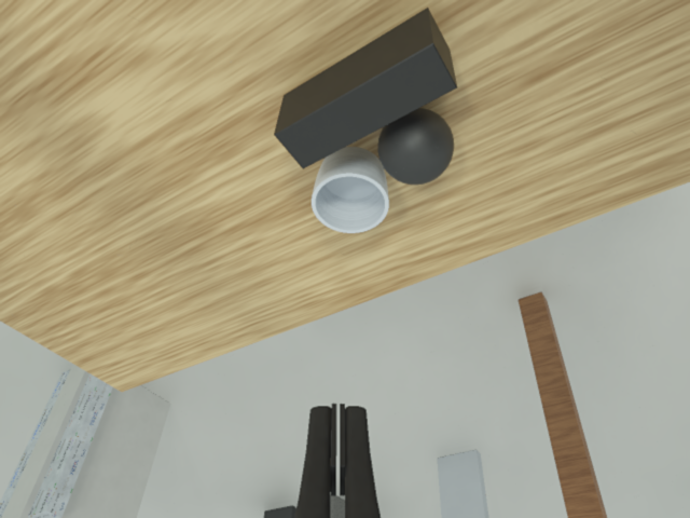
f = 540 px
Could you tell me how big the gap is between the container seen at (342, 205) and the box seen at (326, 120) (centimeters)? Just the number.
2.4
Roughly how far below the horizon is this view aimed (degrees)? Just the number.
44
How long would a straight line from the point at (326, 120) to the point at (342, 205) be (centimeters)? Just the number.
11.8
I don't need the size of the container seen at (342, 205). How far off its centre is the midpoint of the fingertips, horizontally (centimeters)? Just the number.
14.7
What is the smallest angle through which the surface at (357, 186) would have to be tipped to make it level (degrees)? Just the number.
0
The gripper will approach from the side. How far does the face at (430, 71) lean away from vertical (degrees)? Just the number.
90
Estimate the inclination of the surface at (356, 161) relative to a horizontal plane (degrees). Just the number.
85
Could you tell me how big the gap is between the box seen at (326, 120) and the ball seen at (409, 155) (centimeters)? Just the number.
1.3
